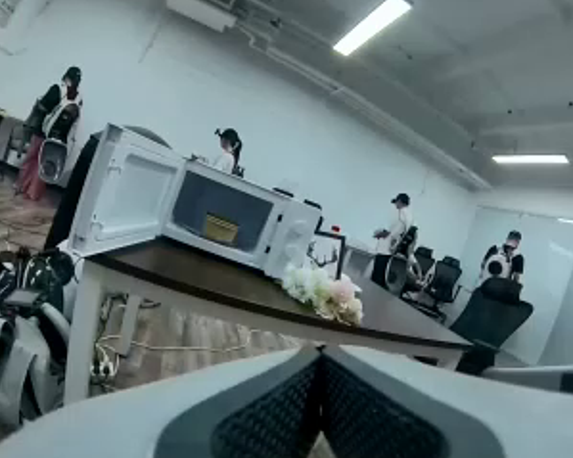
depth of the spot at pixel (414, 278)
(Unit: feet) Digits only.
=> 15.2
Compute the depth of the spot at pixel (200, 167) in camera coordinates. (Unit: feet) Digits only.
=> 2.8
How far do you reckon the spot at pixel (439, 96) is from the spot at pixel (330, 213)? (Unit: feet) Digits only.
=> 9.3
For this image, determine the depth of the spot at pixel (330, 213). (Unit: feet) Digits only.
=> 15.3
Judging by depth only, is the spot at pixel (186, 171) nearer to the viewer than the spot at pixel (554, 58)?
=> yes
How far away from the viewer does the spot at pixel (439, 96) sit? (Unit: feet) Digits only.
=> 14.1
